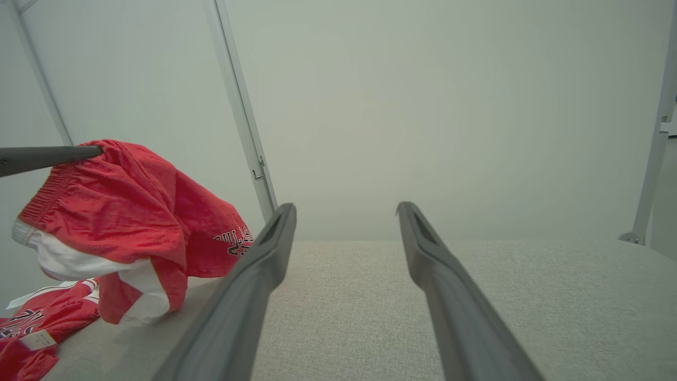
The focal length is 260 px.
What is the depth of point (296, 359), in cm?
25.6
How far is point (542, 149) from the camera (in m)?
0.54
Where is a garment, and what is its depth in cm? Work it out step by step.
Location: (120, 223)
Edge pixels: (52, 170), (187, 278)
Span in the image = √((187 − 52)² + (278 − 170)²) = 173 px
Physical span ≈ 16.5 cm
Distance from the camera = focal length × physical span / span in the image = 260 × 16.5 / 173 = 24.8 cm
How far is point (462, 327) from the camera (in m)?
0.06
